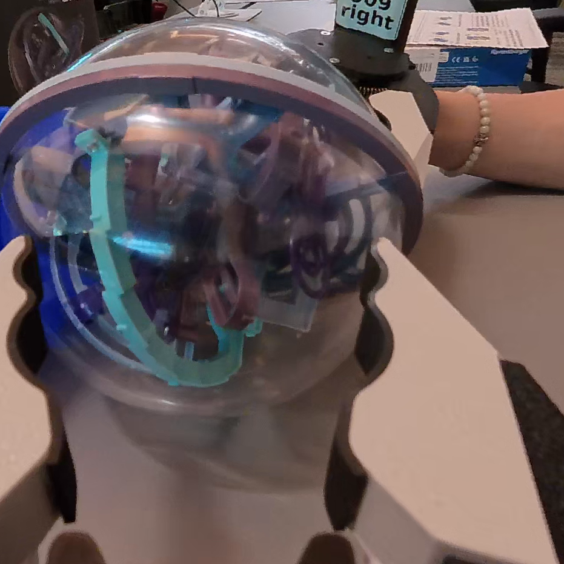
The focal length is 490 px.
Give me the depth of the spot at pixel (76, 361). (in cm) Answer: 15.5 cm, roughly.
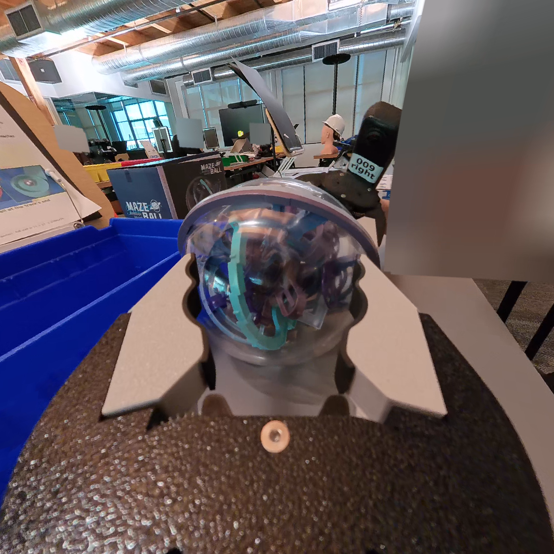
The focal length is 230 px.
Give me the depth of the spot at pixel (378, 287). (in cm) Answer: 10.3 cm, roughly.
